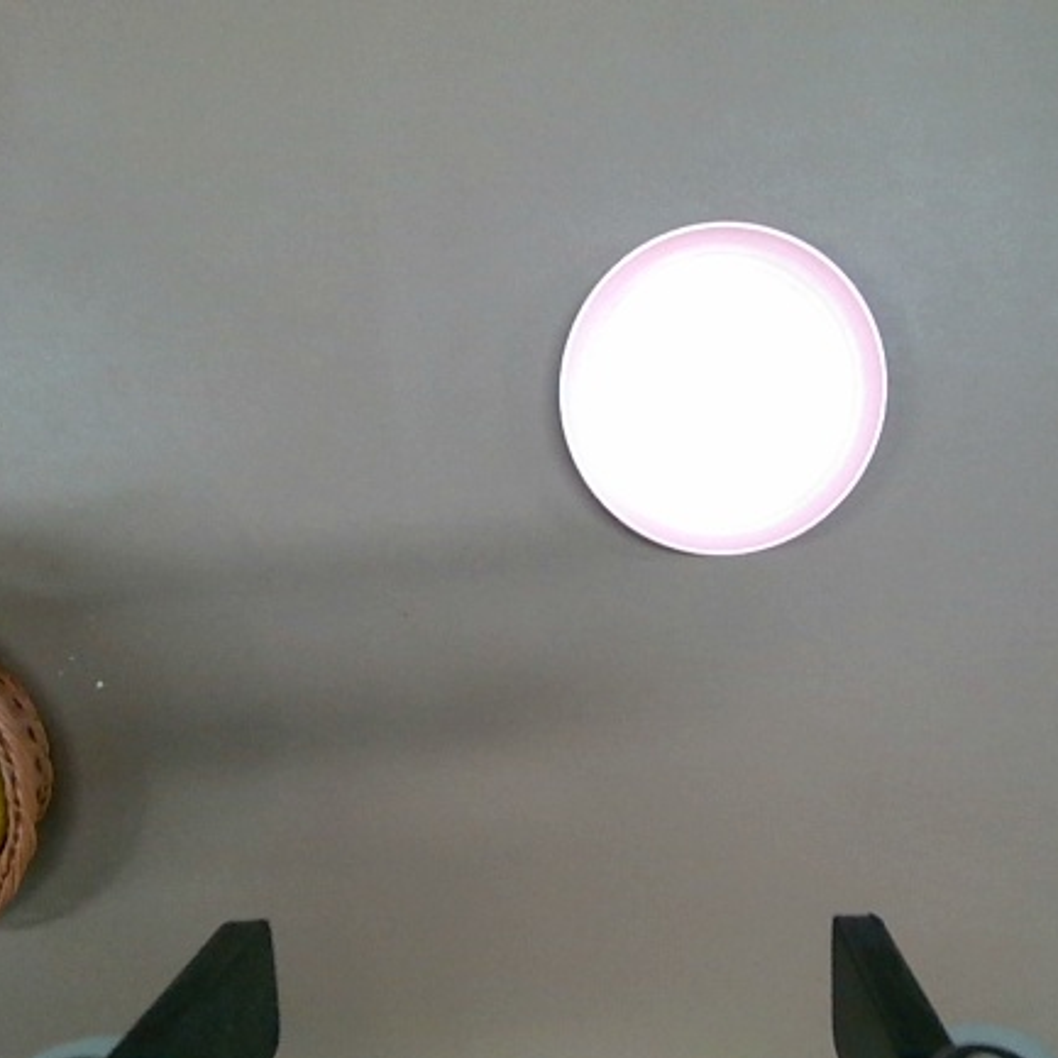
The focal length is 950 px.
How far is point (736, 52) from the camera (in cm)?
55.1
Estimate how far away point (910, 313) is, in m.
0.578
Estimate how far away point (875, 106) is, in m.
0.556
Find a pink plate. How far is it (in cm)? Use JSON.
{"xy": [722, 360], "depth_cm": 57.8}
